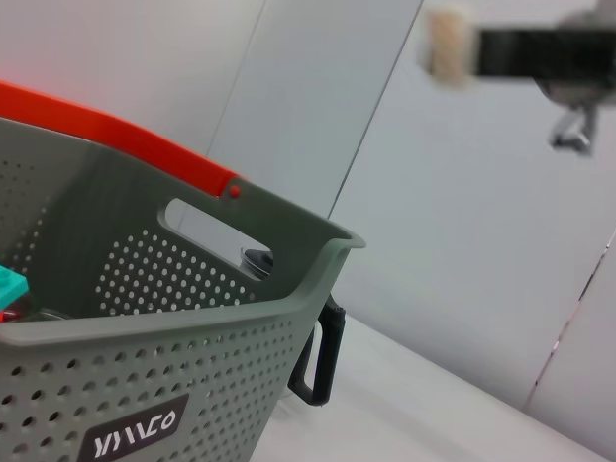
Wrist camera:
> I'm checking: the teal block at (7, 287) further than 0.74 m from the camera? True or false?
False.
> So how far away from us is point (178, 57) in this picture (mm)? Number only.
542
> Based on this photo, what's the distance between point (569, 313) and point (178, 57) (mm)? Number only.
625
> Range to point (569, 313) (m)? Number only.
0.845
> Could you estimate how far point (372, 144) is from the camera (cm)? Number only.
93.1
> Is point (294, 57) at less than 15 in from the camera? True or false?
False.
